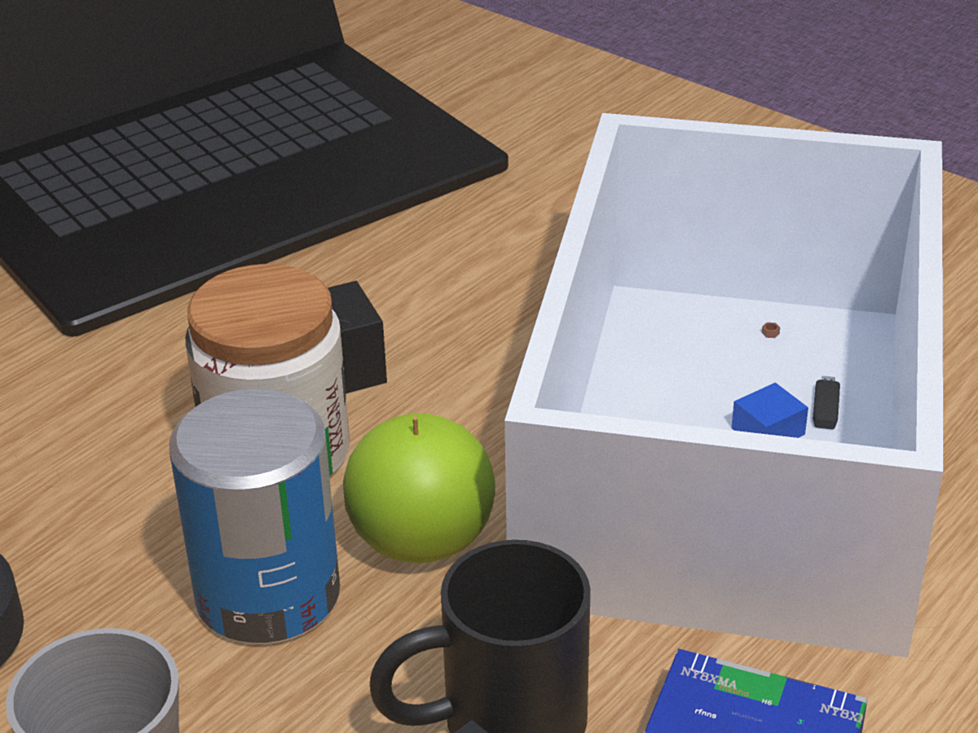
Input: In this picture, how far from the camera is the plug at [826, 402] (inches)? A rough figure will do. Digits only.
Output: 39
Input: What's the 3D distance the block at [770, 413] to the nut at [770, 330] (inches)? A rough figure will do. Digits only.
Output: 4
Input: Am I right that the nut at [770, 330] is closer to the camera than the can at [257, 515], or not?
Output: no
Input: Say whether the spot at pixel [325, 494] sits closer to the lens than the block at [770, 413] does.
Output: yes
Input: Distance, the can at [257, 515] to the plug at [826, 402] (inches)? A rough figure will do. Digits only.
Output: 14
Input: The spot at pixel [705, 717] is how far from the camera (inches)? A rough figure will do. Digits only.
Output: 31
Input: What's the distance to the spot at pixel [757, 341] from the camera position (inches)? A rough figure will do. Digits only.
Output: 41
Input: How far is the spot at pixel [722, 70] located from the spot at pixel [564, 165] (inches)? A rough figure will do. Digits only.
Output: 80
